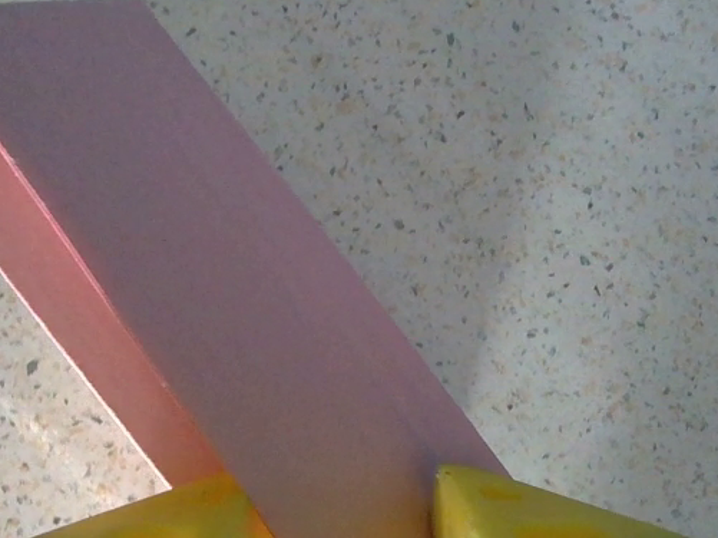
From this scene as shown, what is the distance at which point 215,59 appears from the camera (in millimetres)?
206

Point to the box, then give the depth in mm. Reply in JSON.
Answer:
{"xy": [211, 266], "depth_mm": 86}

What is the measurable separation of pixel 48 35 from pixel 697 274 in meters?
0.22

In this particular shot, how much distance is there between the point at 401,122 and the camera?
0.21 m

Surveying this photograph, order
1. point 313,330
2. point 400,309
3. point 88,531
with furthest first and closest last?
point 400,309 → point 313,330 → point 88,531

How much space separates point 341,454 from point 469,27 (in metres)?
0.18

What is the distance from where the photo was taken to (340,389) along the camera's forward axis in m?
0.09

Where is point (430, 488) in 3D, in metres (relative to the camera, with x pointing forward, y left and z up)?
(0.091, -0.012, -0.036)

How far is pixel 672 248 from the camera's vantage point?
0.22m

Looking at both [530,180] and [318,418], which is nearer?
[318,418]

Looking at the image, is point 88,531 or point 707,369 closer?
point 88,531

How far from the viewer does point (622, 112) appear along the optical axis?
0.724 feet

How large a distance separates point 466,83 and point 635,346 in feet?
0.38

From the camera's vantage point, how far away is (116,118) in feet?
0.28

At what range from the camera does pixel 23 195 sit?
0.307 ft

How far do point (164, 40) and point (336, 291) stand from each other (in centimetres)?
5.3

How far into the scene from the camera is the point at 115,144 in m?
0.08

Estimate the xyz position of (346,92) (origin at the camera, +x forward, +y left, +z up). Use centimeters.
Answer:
(21.0, 0.5, 6.5)
